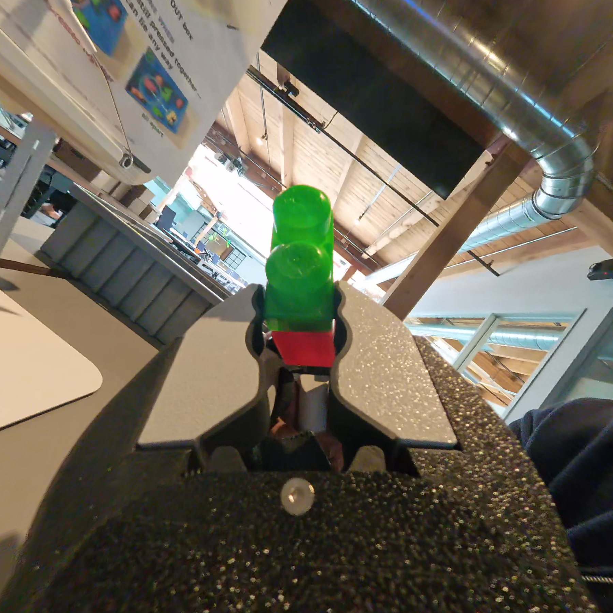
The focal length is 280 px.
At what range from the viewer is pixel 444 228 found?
6.373 feet

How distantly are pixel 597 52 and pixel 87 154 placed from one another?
273.1 centimetres

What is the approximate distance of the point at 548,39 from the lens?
1.757 meters

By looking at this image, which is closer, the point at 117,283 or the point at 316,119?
the point at 117,283

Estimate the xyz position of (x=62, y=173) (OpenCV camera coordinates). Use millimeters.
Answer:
(-1419, -773, 1578)

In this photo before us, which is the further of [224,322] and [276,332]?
[276,332]

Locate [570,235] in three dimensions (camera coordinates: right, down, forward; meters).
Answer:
(2.662, -0.721, 2.857)

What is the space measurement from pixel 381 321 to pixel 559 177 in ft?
7.824

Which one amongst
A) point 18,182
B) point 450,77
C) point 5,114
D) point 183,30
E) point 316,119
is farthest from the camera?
point 316,119

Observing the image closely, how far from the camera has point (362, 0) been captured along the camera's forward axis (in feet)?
5.458

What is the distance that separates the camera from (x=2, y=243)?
19.4 cm

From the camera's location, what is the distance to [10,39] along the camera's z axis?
0.129m

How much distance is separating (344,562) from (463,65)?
7.565ft

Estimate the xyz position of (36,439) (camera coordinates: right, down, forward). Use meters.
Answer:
(-0.150, 0.074, 0.148)

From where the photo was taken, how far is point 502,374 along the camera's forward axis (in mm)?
4612

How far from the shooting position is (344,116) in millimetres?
2141

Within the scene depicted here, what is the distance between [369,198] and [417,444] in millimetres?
5150

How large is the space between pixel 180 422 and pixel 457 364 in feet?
11.542

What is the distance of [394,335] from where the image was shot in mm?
93

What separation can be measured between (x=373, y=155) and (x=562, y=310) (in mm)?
2830

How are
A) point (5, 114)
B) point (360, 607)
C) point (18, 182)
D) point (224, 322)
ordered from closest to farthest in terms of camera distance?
point (360, 607)
point (224, 322)
point (18, 182)
point (5, 114)

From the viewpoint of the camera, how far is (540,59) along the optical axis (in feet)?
5.980

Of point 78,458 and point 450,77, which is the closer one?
point 78,458
